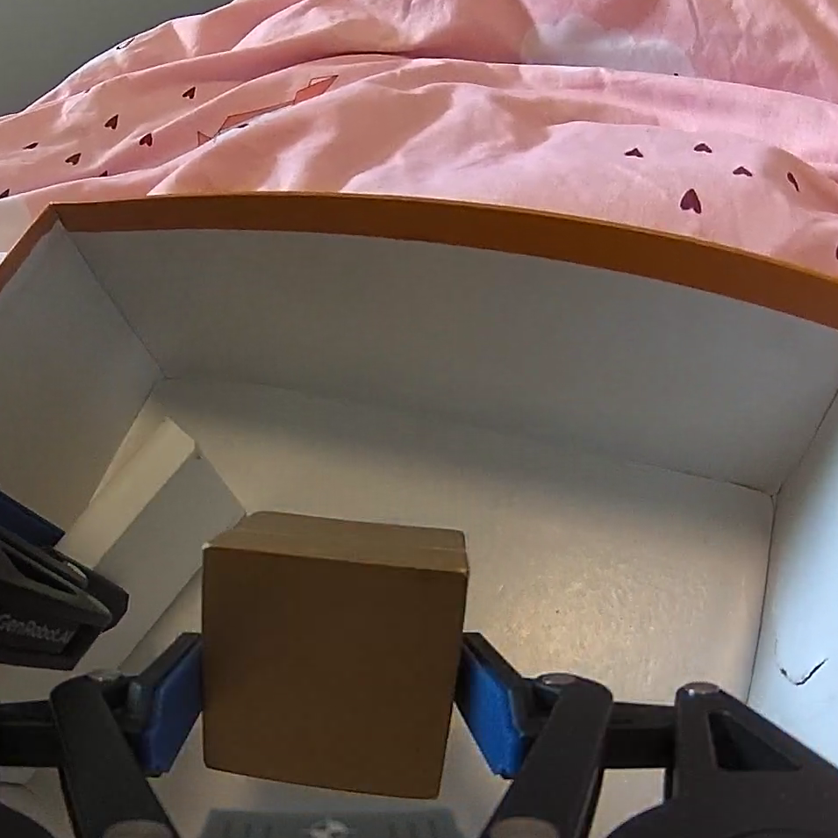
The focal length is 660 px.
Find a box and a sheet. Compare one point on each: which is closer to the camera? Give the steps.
Box: at (332, 626), depth ≈ 12.7 cm
Sheet: at (658, 63), depth ≈ 36.3 cm
Depths: 12.7 < 36.3
Closer to the camera: box
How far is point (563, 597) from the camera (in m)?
0.23
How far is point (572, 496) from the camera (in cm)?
24.6
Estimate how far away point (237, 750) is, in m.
0.13
